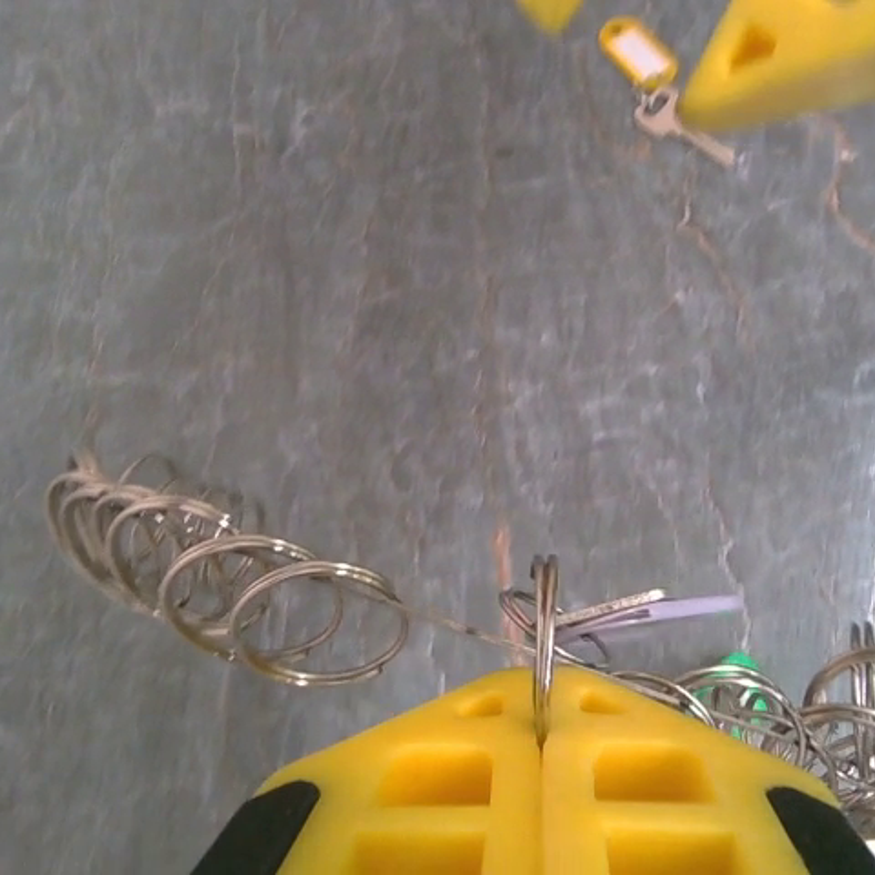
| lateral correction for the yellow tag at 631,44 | 43 millimetres right |
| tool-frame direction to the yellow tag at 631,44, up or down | up |
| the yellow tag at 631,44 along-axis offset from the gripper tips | 325 millimetres |
